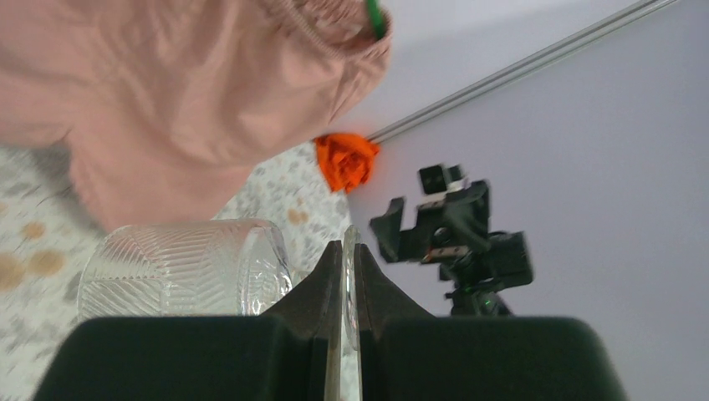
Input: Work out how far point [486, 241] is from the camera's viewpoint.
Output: Approximately 0.408 meters.
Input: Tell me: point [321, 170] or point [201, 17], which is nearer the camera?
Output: Point [201, 17].
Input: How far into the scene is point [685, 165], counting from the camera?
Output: Approximately 0.709 meters.
